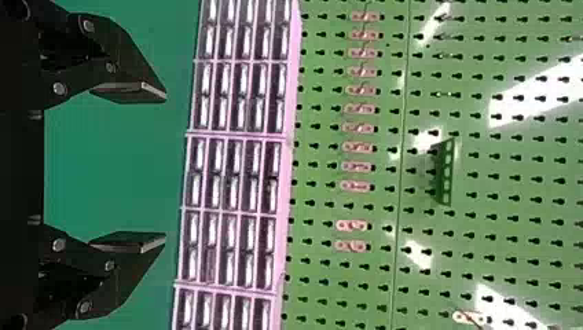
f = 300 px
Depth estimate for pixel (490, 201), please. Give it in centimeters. 71.5 centimetres
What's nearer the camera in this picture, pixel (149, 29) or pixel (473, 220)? pixel (149, 29)
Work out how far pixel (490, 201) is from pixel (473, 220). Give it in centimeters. 6.1 centimetres
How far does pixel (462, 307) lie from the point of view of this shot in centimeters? 70.7 centimetres
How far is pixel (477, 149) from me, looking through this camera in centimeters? 72.5 centimetres
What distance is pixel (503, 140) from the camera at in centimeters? 71.9 centimetres
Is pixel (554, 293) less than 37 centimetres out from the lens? no
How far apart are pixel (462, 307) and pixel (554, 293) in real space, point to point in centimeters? 20.8 centimetres
